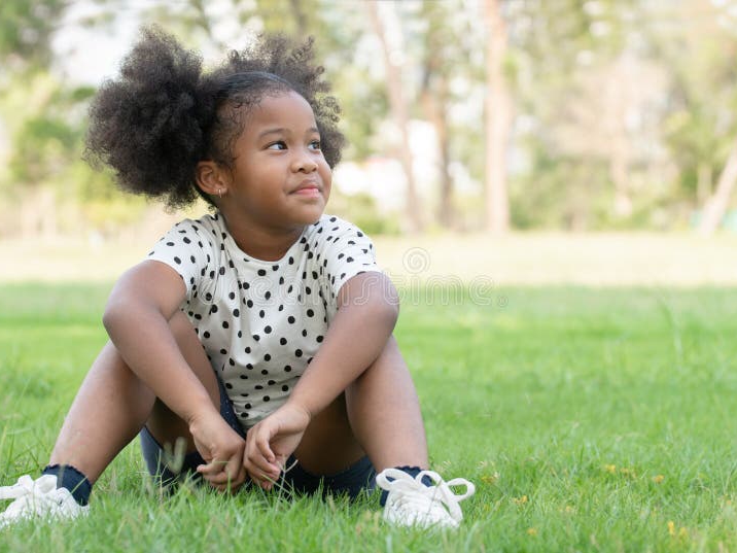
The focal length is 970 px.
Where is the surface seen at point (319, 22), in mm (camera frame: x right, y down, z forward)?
(-1188, -6175, 23577)

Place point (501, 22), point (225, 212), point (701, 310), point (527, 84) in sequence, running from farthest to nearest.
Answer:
point (527, 84) > point (501, 22) > point (701, 310) > point (225, 212)

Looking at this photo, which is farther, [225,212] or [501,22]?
[501,22]

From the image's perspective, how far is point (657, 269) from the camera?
11685 millimetres

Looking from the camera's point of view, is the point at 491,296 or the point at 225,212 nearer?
the point at 225,212

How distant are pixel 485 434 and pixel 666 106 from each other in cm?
4508

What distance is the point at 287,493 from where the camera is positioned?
2.21 meters

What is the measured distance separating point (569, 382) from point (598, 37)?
19504 mm

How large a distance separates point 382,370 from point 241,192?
596 millimetres

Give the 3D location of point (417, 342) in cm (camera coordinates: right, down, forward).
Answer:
(29, 39, 570)

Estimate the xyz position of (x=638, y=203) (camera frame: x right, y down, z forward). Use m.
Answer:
(10.03, -2.71, 36.24)

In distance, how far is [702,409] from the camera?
11.6 feet

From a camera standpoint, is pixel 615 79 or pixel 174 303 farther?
pixel 615 79

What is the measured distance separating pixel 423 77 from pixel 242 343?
94.6 feet

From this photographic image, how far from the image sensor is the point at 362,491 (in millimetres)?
2244

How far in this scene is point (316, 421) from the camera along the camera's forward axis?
7.24 ft

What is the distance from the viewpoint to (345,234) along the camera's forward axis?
232cm

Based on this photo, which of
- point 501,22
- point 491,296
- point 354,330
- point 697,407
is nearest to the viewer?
point 354,330

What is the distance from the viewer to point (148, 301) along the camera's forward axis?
2.07m

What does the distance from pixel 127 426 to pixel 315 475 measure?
0.46 m

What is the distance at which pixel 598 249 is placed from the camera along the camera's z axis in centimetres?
1468

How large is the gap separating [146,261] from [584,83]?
40.4 metres

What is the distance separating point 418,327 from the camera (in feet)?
21.3
